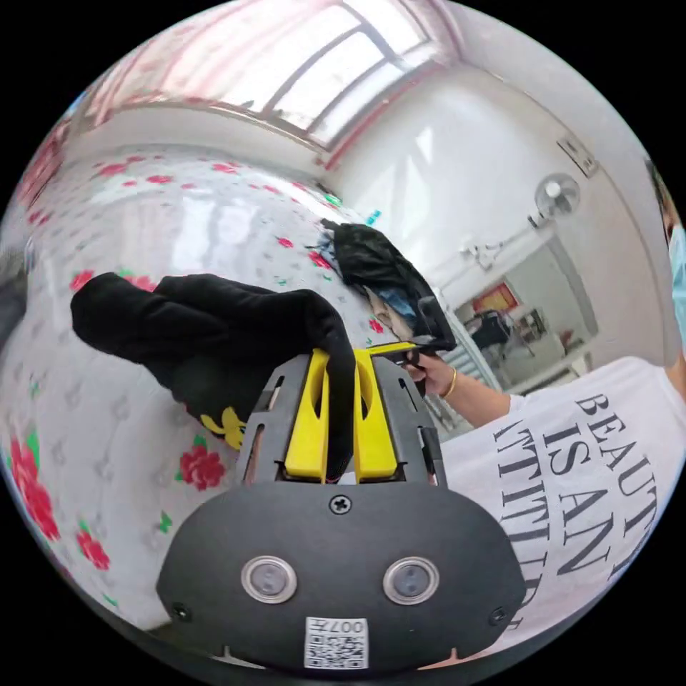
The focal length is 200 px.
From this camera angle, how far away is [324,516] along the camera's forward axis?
43 millimetres

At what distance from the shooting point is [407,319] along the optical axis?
853 millimetres

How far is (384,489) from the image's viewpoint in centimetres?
5.0

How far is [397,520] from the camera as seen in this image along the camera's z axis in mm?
42

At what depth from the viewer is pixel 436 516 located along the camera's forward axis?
42 mm

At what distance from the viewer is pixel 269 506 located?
0.044 m

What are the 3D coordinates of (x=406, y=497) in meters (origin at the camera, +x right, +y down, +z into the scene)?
(0.017, 0.043, 0.047)

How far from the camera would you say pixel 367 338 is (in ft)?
2.400

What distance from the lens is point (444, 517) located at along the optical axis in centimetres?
4.1

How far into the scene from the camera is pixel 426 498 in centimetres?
4.7
